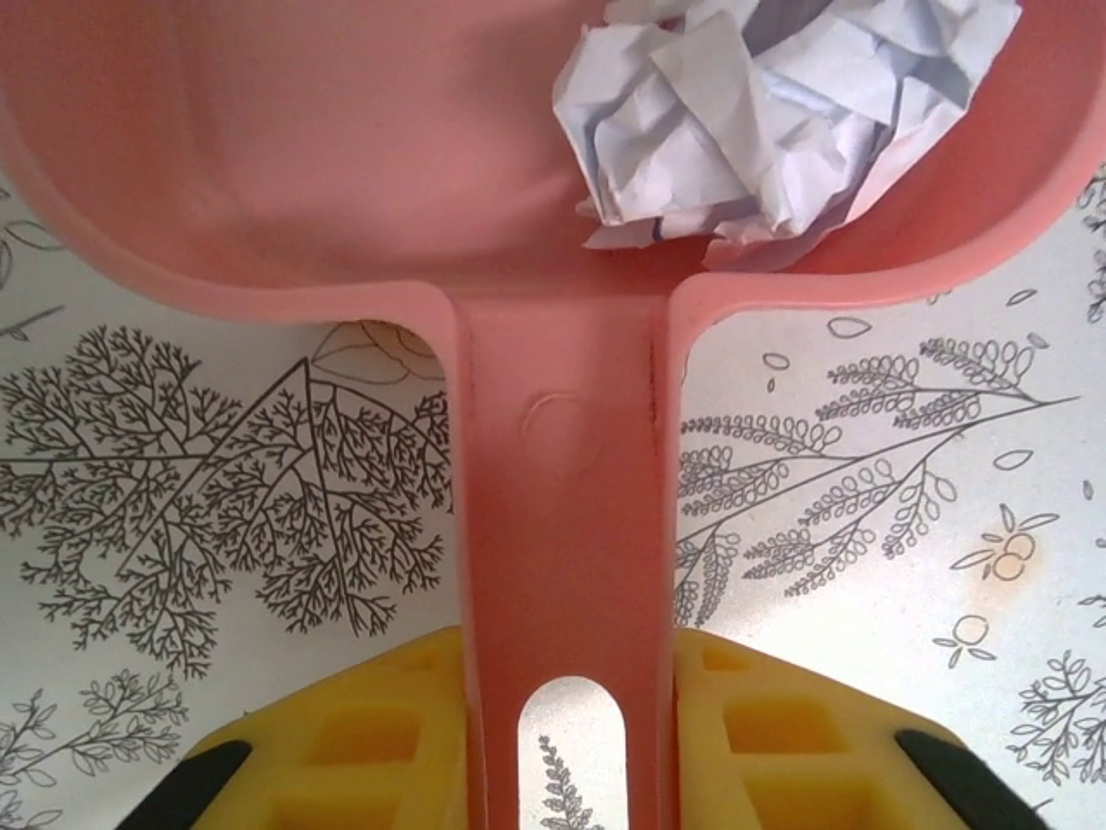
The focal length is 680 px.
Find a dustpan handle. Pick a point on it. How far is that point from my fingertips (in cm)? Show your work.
Where the fingertips would meet: pixel (571, 662), depth ≈ 9.4 cm
Dustpan handle: pixel (562, 414), depth ≈ 7.6 cm
Forward = object depth − fingertip depth = 7.6 − 9.4 = -1.8 cm
Right of the fingertips ≈ -0.1 cm
Down from the fingertips ≈ -3.5 cm
Total distance = √(forward² + right² + down²) = √((-1.8)² + (-0.1)² + (-3.5)²) = 3.9 cm
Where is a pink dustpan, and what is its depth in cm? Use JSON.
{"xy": [254, 159], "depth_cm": 10.6}
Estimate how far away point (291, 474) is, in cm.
11.3
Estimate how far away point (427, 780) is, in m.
0.06
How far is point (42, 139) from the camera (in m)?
0.08
